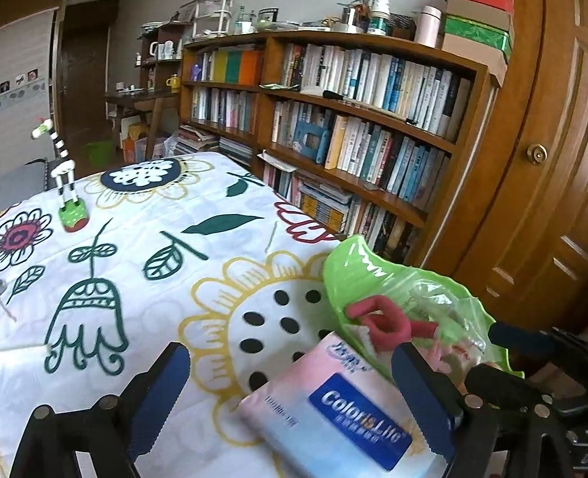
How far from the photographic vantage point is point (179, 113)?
1.519 meters

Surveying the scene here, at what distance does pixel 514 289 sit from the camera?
2.481 feet

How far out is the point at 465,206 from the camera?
2.731ft

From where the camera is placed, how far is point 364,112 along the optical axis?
2.548 ft

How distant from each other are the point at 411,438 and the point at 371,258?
20.3 cm

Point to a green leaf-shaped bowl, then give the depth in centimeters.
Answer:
(361, 266), 28.9 centimeters

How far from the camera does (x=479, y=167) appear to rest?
75.2 cm

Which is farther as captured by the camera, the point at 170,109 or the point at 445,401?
the point at 170,109

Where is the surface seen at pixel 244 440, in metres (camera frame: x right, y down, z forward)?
(-0.036, 0.142, 0.153)

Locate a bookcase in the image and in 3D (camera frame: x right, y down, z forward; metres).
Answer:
(357,134), at (0.218, -0.370, 0.890)

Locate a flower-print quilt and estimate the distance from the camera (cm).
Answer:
(136,266), 26.5 cm

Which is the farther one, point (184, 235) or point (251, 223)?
point (251, 223)

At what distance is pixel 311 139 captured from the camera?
1.024 metres

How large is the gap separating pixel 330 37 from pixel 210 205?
0.768m

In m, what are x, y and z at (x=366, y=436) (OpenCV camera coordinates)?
(0.044, 0.115, 0.126)

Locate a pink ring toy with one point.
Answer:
[383,322]

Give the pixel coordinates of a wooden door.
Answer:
[564, 178]

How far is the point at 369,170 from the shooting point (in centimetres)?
91.7

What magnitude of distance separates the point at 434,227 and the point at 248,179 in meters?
0.594

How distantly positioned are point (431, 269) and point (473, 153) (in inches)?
19.44

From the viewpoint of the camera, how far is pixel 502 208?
719mm

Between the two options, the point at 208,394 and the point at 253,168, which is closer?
the point at 208,394
